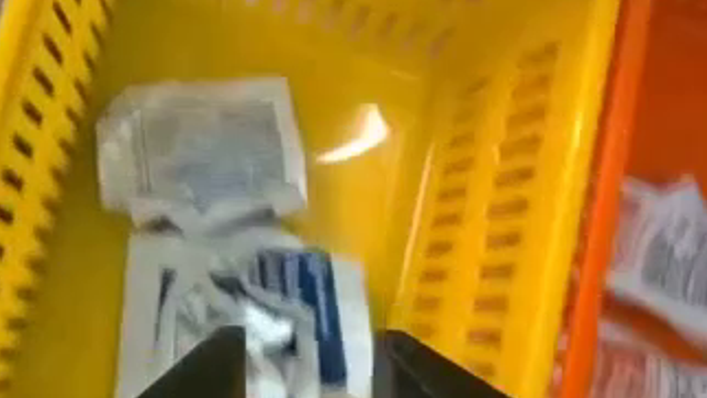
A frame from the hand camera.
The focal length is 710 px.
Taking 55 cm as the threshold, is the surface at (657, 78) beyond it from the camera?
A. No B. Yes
A.
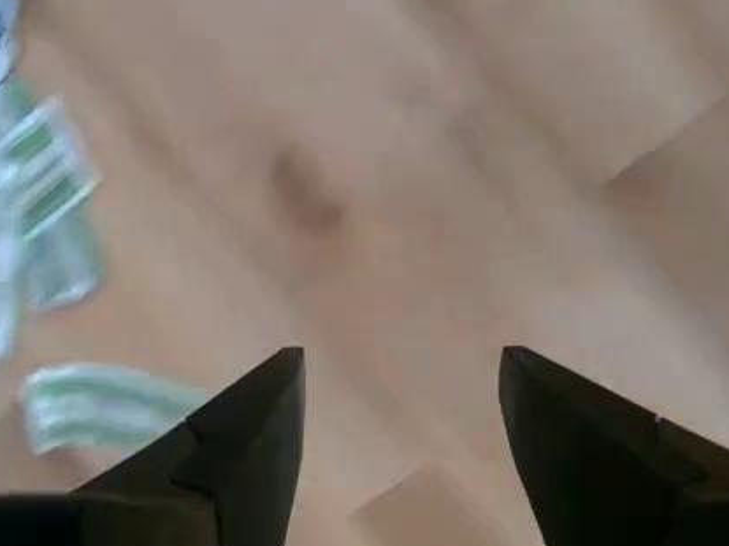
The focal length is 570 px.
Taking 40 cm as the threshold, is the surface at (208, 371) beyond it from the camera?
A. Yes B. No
B.
